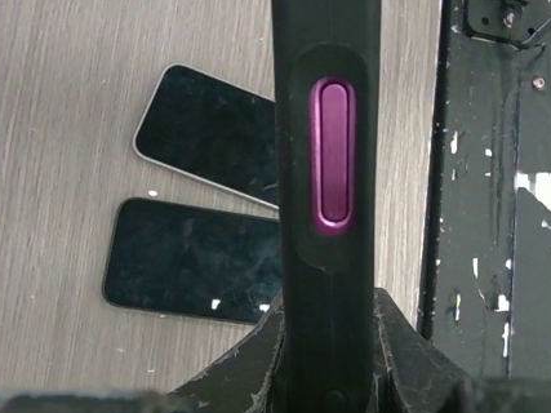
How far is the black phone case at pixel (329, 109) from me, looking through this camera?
Around 2.5 in.

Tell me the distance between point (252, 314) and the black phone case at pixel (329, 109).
Around 12.5 in.

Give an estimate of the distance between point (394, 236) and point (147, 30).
Around 8.8 in.

